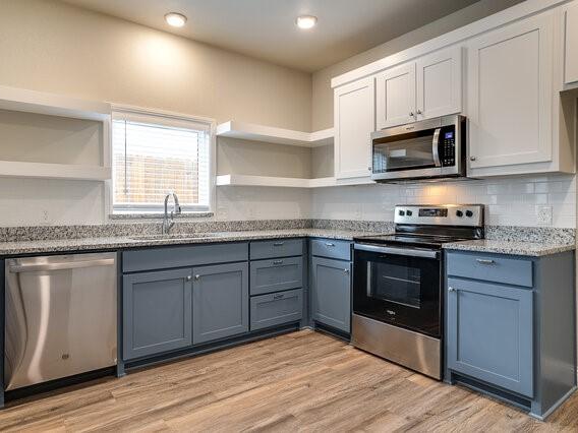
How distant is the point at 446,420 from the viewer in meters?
2.15

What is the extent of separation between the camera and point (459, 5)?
309cm

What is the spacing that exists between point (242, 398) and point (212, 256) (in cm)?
110

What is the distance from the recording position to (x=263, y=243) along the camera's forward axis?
337 centimetres

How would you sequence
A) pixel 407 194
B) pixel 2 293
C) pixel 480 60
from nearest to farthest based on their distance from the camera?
pixel 2 293
pixel 480 60
pixel 407 194

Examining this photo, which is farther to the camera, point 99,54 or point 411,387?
point 99,54

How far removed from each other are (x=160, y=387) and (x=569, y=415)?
2.42m

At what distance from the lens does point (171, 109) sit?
3.48 m

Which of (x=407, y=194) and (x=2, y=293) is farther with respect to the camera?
(x=407, y=194)

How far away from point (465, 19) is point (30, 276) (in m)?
3.60

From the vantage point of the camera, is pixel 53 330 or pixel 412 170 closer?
pixel 53 330

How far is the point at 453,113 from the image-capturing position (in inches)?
110

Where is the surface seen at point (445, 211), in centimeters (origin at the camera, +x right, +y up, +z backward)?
(123, 4, -311)

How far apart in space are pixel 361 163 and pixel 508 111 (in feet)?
4.04

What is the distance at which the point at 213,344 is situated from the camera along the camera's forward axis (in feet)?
10.3

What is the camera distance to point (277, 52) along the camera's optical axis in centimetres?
394

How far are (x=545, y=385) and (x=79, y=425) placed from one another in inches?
101

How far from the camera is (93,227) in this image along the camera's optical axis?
3.04m

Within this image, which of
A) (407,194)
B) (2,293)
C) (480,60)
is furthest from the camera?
(407,194)

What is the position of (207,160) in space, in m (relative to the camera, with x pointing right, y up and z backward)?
(-0.79, 0.54, -3.72)

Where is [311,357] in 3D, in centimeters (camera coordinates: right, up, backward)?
(18, -109, -302)

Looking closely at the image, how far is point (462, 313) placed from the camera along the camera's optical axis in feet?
8.20

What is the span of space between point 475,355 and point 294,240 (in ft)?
5.62
